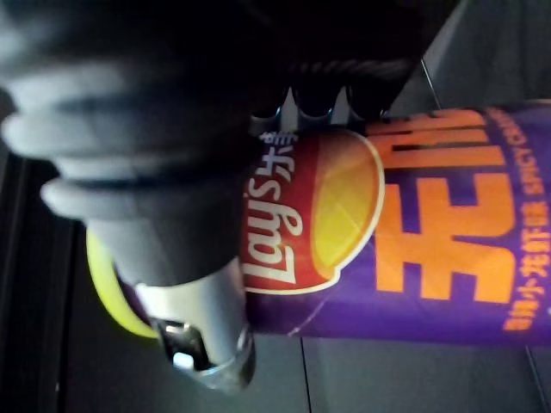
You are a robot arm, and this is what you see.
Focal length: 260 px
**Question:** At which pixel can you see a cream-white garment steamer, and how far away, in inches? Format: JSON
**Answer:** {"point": null, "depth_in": null}

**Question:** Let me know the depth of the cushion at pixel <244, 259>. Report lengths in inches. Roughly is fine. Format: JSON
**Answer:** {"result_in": null}

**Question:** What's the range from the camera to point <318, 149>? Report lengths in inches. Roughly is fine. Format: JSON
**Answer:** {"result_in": 3}

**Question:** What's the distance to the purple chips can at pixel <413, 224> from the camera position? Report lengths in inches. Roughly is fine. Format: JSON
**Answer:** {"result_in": 3}

